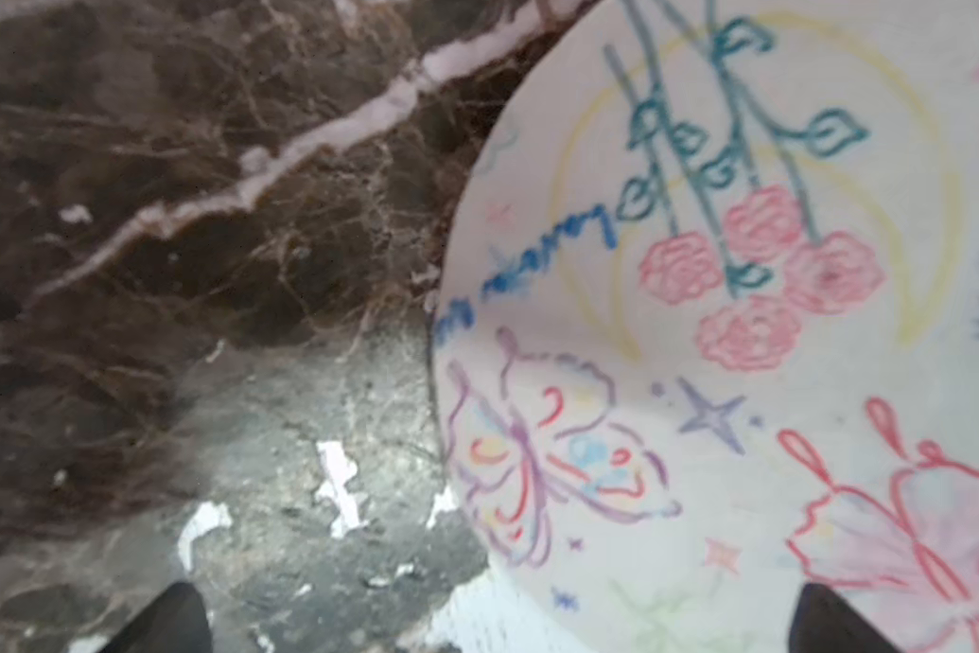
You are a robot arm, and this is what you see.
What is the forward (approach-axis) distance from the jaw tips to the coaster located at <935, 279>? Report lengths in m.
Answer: 0.018
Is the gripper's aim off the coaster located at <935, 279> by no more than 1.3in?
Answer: No
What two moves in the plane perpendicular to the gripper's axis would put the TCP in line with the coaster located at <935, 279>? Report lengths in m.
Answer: 0.062 to the right, 0.044 up
